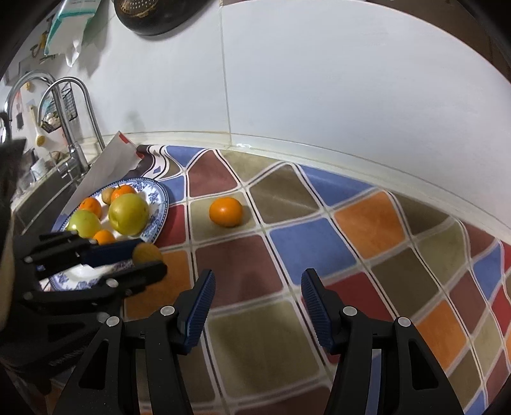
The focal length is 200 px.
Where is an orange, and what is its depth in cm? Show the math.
Position in the image: (226, 211)
Endpoints: (225, 197), (225, 227)
Span in pixels = 227 - 197 = 30 px
Physical span: about 3.0 cm
Depth = focal length * physical span / span in pixels = 200 * 3.0 / 30 = 20.0 cm
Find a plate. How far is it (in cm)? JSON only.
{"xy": [155, 192], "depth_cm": 24.6}
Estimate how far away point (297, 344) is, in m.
0.122
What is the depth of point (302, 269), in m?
0.169
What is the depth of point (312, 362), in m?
0.111
